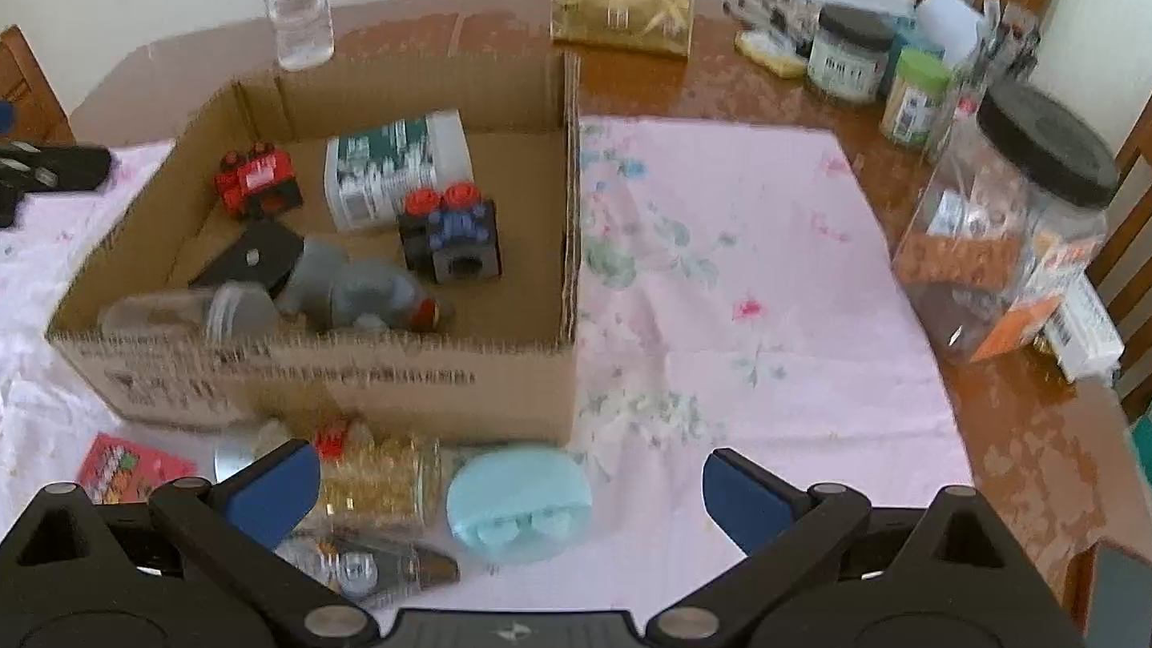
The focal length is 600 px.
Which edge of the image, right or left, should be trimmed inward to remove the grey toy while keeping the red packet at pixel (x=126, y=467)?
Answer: right
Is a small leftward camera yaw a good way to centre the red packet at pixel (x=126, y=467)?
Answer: yes
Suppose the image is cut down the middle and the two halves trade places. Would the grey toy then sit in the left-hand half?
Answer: no
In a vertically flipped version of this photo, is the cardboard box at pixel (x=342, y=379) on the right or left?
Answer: left
